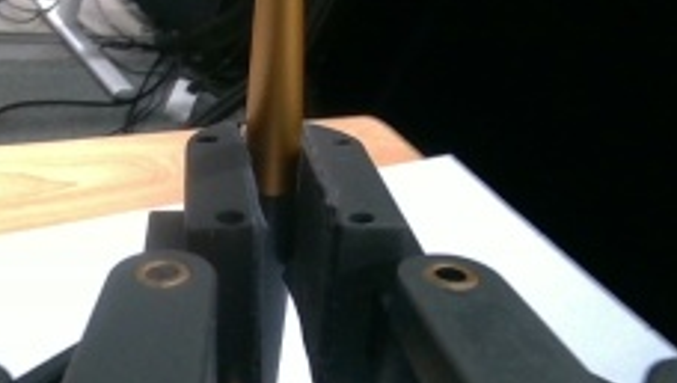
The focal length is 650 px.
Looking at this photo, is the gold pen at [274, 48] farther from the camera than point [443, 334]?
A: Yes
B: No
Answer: A: Yes
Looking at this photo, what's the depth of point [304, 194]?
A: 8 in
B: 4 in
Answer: B: 4 in
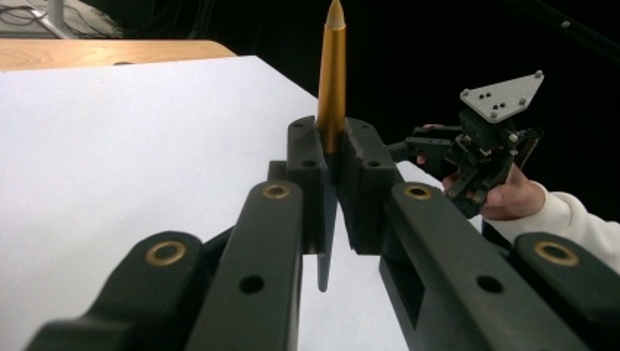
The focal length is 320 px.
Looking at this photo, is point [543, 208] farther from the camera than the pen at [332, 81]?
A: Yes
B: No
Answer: A: Yes
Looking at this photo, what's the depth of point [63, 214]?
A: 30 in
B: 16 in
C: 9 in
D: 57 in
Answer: C: 9 in
